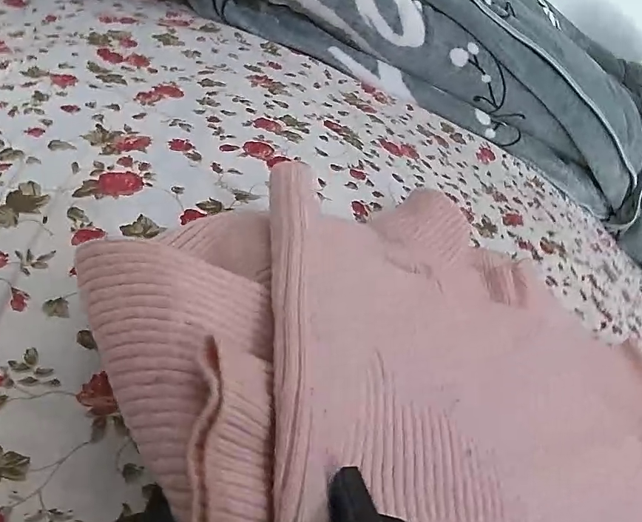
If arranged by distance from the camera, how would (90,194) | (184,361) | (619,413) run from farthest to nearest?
(619,413) > (90,194) > (184,361)

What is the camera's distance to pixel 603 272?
1.525 feet

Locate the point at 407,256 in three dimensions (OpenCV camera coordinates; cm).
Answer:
(4.4, -0.3, 23.1)

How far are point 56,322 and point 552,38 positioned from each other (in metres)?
0.619

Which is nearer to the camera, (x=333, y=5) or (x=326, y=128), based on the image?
(x=326, y=128)

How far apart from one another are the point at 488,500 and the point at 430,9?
450mm

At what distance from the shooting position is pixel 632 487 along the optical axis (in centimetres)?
20.8

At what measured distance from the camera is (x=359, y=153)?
0.336 m

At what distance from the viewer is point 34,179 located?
0.177 meters

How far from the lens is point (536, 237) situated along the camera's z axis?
405mm

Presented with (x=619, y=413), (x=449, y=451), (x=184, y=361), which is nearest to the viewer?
(x=184, y=361)

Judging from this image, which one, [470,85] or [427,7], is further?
[470,85]

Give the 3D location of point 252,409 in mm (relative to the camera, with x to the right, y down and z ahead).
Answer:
(-16, 35, 103)

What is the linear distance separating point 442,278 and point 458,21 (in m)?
0.345

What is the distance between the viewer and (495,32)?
0.436 metres

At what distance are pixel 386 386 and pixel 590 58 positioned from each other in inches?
26.37

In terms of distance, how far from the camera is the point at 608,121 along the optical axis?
0.493 metres

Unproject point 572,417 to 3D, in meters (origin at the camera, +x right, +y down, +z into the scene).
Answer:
(0.144, 0.078, 0.217)

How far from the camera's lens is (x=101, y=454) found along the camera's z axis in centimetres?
11.5

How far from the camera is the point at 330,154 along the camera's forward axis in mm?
311

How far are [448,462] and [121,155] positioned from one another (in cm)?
20.6

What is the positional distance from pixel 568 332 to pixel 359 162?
0.188 metres
